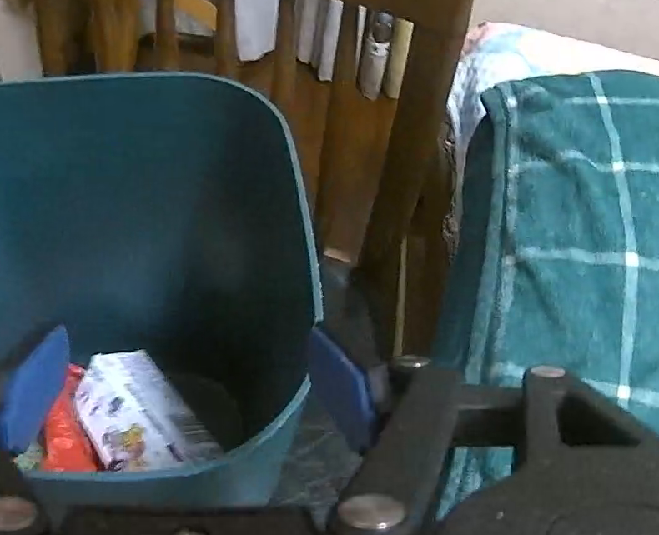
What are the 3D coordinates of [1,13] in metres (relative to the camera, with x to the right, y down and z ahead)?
(-0.663, -0.520, 1.071)

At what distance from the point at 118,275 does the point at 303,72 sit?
1.185 m

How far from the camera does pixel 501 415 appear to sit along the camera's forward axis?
0.093 metres

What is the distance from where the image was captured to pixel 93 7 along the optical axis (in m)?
1.407

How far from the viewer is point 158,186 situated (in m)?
0.367

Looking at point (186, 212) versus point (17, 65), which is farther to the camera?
point (17, 65)

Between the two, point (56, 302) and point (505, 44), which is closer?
point (56, 302)

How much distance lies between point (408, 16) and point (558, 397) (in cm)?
40.2

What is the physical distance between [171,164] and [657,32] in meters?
1.519

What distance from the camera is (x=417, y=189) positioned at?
56.2 cm

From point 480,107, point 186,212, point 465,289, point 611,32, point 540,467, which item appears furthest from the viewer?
point 611,32

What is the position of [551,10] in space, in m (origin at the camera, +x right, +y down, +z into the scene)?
(0.581, -0.605, 1.386)

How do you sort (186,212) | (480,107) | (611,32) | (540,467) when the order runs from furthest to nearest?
(611,32) > (480,107) > (186,212) > (540,467)

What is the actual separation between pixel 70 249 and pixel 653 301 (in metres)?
0.425

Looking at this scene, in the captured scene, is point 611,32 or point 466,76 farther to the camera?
point 611,32

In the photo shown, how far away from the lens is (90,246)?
0.398m

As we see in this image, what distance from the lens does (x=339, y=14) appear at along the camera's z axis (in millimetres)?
1288

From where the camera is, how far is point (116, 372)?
43.5 cm

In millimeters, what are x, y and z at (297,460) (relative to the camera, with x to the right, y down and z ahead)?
(-21, 156, 489)

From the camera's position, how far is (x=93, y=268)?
0.415m

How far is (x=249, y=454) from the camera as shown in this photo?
0.193 m

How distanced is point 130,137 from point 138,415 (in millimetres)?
190

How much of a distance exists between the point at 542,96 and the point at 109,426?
0.486 meters
